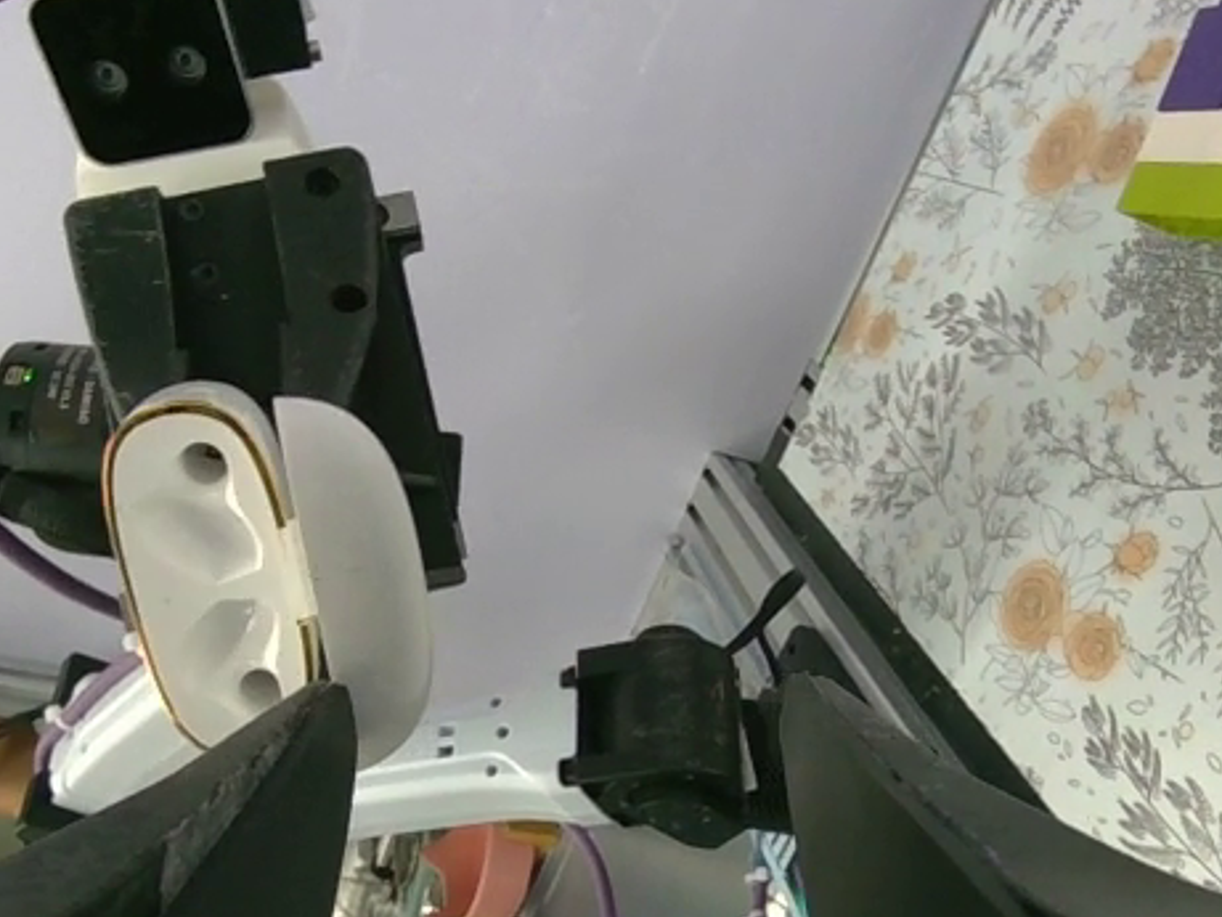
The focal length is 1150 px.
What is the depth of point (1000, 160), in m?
0.578
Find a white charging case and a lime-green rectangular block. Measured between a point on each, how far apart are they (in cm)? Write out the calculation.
White charging case: at (261, 523), depth ≈ 15.1 cm
Lime-green rectangular block: at (1204, 202), depth ≈ 40.5 cm
Gap across the image ≈ 29.3 cm
Depth gap = 40.5 − 15.1 = 25.4 cm
Total distance = √(gap across the image² + depth gap²) = √(29.3² + 25.4²) = 38.8 cm
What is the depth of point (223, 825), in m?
0.097
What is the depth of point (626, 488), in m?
0.834
